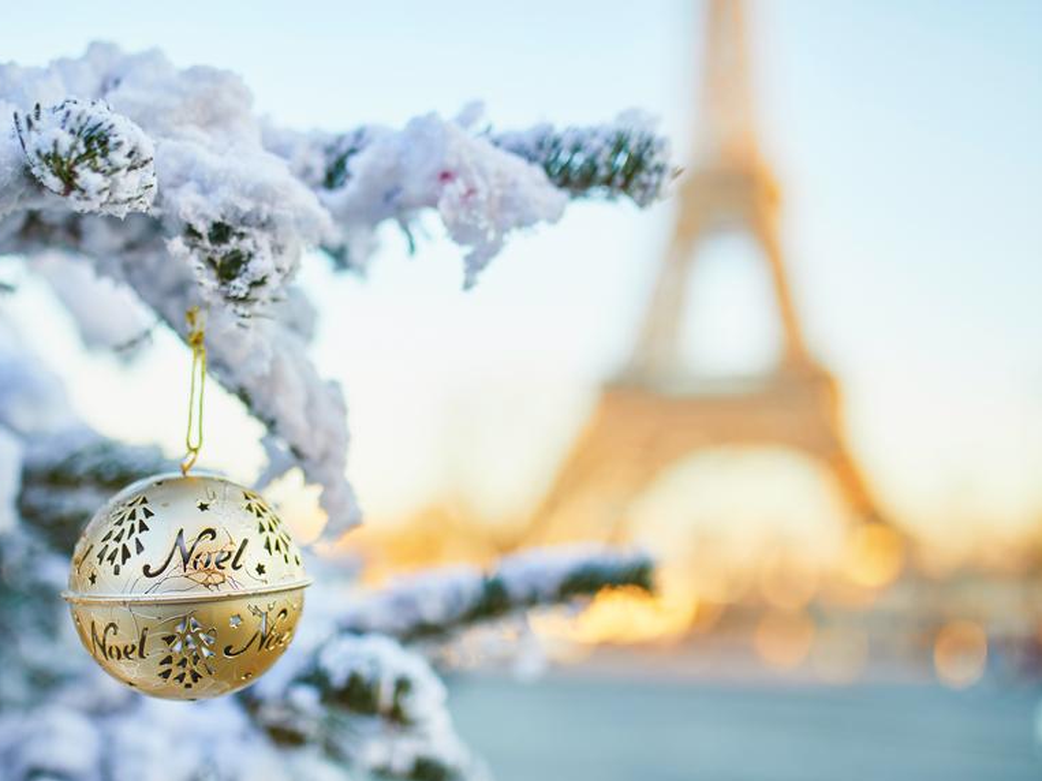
Operator: In the real world, how long is the ornament metal rim seen at x=179, y=597? (Unit: cm)
Robot: 7.4
Operator: Determine the length of the ornament hanging loop seen at x=195, y=389. (Unit: cm)
Robot: 5.4
Operator: I need the width of the gold christmas ornament seen at x=186, y=586. (Unit: cm)
Robot: 7.4
